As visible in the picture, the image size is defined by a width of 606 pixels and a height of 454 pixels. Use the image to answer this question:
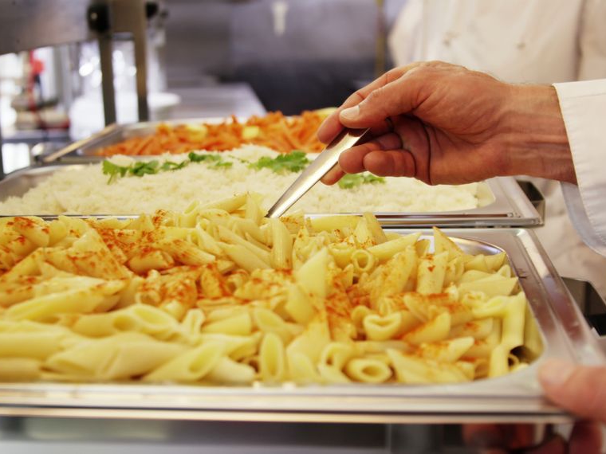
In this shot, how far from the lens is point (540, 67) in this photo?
270cm

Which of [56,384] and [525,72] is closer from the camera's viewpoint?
[56,384]

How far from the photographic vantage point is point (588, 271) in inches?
94.2

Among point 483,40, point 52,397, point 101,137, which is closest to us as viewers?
point 52,397

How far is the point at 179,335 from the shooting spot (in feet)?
2.80

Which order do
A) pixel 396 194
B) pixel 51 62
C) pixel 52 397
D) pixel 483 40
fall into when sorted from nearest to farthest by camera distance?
pixel 52 397
pixel 396 194
pixel 483 40
pixel 51 62

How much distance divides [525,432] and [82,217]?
1009mm

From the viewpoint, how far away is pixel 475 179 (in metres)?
1.36

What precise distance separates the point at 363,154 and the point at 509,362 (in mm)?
553

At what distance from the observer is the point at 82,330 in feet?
2.78

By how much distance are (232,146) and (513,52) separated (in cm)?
115

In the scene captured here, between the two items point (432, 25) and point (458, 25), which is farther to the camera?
point (432, 25)

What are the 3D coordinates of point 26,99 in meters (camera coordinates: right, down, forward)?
(-1.77, -0.82, 4.79)

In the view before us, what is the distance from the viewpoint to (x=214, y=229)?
3.84 feet

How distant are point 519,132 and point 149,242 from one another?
0.62m

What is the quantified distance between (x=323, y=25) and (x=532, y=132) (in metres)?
4.34

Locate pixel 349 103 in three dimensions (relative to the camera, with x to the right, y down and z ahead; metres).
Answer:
(0.08, -0.22, 1.35)

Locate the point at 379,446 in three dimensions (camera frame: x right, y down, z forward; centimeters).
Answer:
(7, 20, 70)

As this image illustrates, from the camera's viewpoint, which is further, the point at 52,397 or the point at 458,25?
the point at 458,25

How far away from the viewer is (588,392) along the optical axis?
693mm

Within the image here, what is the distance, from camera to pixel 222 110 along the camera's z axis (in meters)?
4.13

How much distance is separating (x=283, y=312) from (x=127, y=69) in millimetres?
4124

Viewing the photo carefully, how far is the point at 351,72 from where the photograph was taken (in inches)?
214
